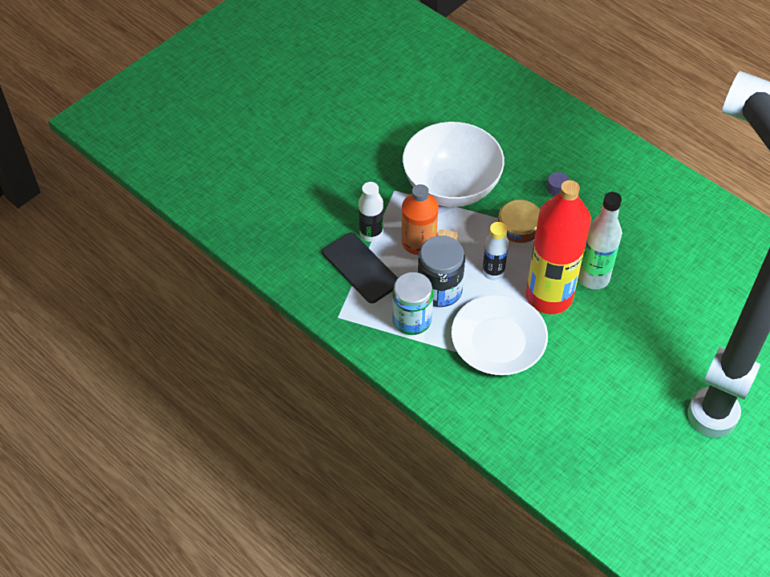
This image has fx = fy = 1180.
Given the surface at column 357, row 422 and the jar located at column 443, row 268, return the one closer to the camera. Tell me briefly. Should be the jar located at column 443, row 268.
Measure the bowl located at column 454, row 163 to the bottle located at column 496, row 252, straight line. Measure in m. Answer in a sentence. It comes to 0.3 meters.
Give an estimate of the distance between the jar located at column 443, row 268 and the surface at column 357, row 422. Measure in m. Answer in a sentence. They're about 0.8 meters apart.
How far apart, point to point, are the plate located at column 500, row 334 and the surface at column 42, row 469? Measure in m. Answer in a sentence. That's roughly 1.2 meters.
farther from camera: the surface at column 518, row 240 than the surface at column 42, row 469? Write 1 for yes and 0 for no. 0
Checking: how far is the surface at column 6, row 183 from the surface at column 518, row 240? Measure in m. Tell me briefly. 1.5 meters
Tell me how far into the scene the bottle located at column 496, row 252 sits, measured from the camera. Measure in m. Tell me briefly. Depth: 2.1 meters.
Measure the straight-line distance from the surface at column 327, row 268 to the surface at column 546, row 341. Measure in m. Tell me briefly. roughly 0.4 meters
